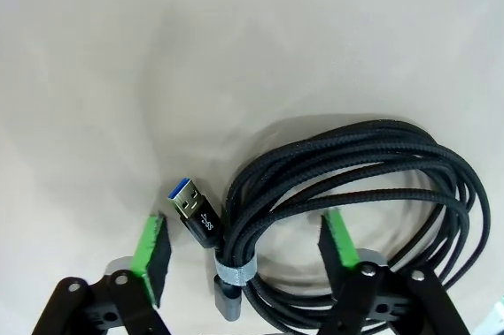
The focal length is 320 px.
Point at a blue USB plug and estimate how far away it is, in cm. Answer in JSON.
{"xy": [194, 210], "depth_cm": 13.0}
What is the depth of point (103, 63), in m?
0.107
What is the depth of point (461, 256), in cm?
18.6
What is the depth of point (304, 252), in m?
0.161
